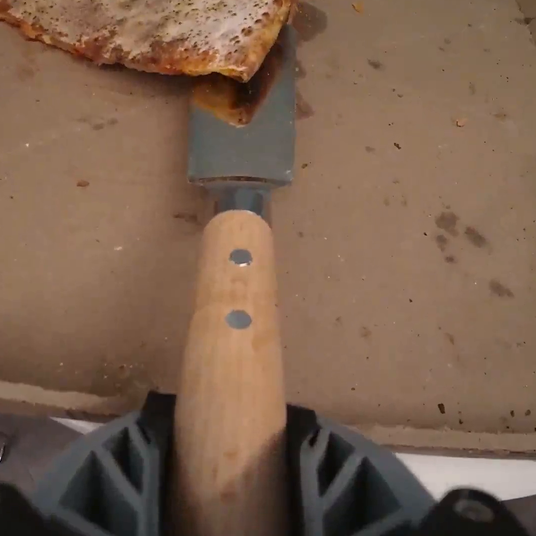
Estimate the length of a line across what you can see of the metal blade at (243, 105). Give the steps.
Real size ≈ 4.7 cm
Edge pixels: (191, 104), (294, 106)
Size in the image = √((294 - 191)² + (106 - 104)²) = 103 px
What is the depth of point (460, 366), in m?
0.223
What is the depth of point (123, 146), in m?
0.236
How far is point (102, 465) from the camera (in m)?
0.086
